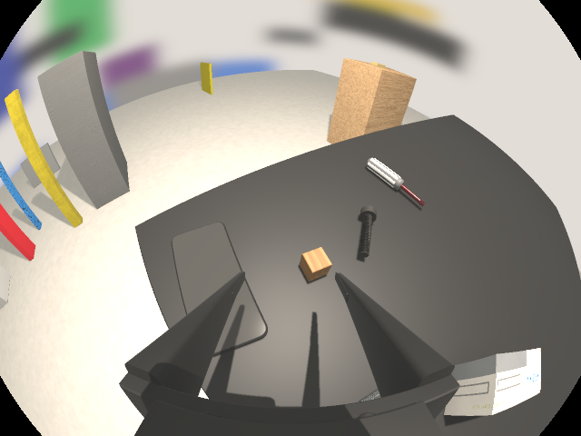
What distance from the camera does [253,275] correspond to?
20.6 centimetres

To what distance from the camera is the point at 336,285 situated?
20.6 centimetres

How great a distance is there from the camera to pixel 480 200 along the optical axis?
35.6 centimetres

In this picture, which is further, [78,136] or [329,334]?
[78,136]

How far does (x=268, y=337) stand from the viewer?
0.544 feet

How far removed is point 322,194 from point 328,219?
4.7cm

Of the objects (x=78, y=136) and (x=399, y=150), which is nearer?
(x=399, y=150)

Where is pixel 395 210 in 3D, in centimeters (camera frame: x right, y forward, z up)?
(16.3, 29.2, 1.2)

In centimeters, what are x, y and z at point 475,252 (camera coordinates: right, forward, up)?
(31.8, 24.9, -5.9)

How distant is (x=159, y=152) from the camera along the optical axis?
4.768ft

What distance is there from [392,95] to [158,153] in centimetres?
197.6

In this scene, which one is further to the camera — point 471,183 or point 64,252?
point 64,252

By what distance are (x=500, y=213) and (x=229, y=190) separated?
0.641 metres

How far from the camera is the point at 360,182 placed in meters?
0.328

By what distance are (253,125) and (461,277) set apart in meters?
1.969

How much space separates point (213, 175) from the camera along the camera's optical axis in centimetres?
128.1

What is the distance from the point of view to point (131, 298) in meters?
0.696
